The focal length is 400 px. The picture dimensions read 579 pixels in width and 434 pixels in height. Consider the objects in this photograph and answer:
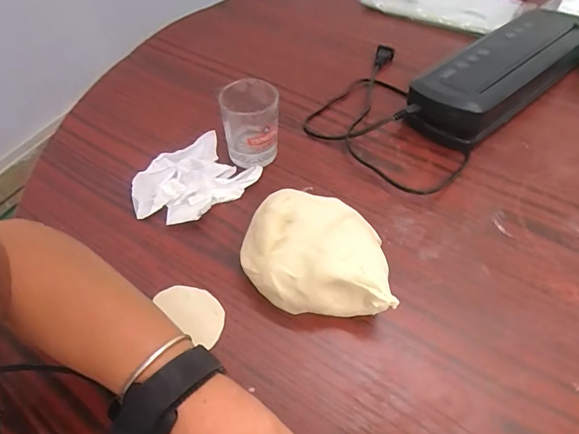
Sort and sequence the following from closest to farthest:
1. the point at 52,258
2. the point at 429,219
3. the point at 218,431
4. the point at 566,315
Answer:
the point at 218,431, the point at 52,258, the point at 566,315, the point at 429,219

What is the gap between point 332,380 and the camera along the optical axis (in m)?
0.341

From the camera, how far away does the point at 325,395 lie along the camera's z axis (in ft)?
1.095

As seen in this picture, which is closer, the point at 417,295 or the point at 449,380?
the point at 449,380

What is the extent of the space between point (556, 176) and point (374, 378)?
0.341 m

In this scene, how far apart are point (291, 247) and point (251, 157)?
0.163 meters

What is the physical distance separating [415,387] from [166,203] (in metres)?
0.313

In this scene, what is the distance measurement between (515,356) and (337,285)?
17.1 centimetres

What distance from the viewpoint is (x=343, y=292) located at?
1.118 ft

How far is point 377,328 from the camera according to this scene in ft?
1.208

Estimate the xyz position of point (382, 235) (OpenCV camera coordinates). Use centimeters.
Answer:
(9.8, 2.0, 43.0)

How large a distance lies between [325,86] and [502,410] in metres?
0.510

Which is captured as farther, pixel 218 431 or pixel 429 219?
pixel 429 219

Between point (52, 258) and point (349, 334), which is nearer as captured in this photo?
point (52, 258)

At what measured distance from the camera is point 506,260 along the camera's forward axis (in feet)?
1.360

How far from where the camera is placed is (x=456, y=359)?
1.162ft

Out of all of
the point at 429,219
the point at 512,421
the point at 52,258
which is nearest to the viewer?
the point at 52,258

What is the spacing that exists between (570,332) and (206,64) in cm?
61.2

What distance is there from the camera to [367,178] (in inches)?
19.16

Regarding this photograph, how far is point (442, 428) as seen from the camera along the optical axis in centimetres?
32.1

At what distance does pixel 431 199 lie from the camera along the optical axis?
0.459 m

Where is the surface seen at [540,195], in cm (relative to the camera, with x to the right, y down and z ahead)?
(28.9, -2.5, 46.9)

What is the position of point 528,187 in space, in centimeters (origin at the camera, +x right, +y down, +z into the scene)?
(27.7, -3.4, 47.5)
